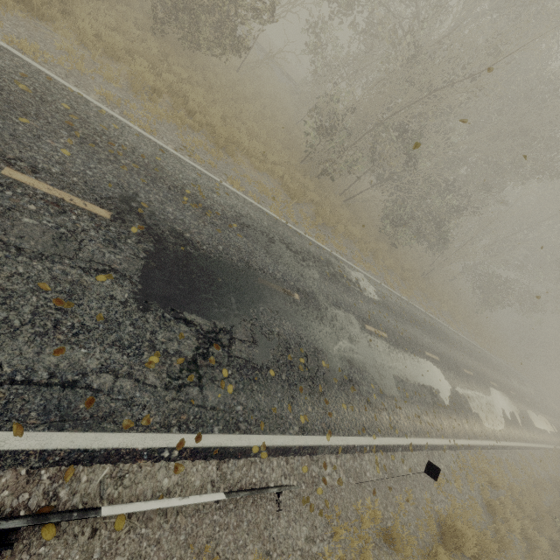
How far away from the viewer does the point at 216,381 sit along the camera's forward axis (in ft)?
16.1

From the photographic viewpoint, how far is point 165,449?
390cm

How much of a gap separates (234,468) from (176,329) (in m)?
2.46

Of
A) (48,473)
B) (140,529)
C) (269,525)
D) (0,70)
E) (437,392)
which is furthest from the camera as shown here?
(437,392)

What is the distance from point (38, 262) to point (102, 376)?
6.08ft

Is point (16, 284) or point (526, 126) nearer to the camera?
point (16, 284)

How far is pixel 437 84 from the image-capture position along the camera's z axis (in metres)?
11.6

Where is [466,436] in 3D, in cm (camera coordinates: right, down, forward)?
(759, 635, 1138)

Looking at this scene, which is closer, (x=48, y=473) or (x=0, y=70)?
(x=48, y=473)

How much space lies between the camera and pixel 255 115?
49.0ft

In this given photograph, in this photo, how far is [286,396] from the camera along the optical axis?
19.2ft

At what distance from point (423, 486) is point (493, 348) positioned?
2791 cm

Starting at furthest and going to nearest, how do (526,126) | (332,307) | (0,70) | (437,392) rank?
(526,126)
(437,392)
(332,307)
(0,70)

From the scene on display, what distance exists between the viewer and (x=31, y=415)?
315cm

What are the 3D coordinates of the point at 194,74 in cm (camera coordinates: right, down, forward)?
(-368, -884, 1206)

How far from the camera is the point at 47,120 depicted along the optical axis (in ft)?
17.7

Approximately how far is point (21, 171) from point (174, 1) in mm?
11038

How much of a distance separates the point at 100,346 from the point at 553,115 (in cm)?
2035

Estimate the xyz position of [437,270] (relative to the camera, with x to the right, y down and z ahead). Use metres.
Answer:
(13.03, -0.76, 23.23)

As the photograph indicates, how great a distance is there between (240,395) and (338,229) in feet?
35.7

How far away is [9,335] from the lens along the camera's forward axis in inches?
132

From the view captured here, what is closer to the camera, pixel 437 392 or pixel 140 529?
pixel 140 529

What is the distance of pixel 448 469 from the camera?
9.25 m
